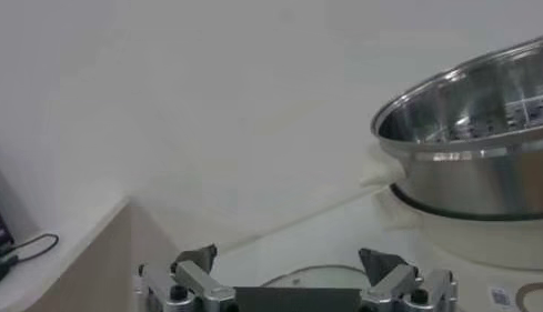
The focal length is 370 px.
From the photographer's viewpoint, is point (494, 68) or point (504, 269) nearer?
point (504, 269)

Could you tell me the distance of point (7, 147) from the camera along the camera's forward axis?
0.748 m

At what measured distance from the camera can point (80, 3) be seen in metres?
0.675

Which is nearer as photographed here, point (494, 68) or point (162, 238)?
point (494, 68)

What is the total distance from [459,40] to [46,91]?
0.795 m

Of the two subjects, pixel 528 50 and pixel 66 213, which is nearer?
pixel 528 50

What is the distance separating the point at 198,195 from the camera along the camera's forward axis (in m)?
0.765

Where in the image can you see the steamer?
(512,136)

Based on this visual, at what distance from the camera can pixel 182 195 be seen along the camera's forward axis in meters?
0.766

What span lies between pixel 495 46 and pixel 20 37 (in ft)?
2.921

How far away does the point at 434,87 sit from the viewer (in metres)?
0.499

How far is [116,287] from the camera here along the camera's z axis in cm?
81.9

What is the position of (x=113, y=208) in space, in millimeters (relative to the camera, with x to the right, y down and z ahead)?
(-308, 102, 711)

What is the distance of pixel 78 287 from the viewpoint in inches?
32.18

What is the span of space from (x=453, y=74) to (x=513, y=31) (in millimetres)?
281

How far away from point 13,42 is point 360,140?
692mm

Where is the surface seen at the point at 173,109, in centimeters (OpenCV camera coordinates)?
(-19.2, -9.1, 72.0)

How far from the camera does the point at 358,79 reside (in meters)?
0.697
